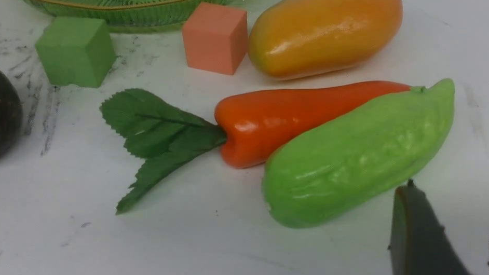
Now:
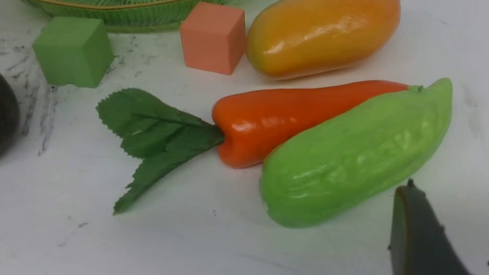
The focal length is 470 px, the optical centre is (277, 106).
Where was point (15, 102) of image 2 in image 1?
[18, 102]
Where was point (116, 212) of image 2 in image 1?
[118, 212]
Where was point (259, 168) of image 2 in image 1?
[261, 169]
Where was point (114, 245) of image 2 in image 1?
[117, 245]
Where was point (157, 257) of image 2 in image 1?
[159, 257]
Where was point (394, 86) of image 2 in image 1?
[397, 87]
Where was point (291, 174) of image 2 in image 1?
[294, 174]
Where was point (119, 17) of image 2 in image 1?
[121, 17]
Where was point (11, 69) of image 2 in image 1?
[14, 69]
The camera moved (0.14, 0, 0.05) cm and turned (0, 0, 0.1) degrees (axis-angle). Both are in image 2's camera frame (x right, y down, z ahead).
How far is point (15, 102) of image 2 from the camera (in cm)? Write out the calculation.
In image 1: (18, 102)
Lens distortion: small
Without the rotation = (18, 102) rotated by (0, 0, -0.1) degrees = (18, 102)
Parallax in x = 18 - 15 = 3 px, too small to triangulate
Depth ≈ 27.9 cm
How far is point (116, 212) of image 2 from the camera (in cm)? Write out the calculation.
In image 1: (118, 212)
Lens distortion: small
Without the rotation = (118, 212) rotated by (0, 0, -0.1) degrees = (118, 212)
Parallax in x = 118 - 116 = 2 px, too small to triangulate
Depth ≈ 25.3 cm
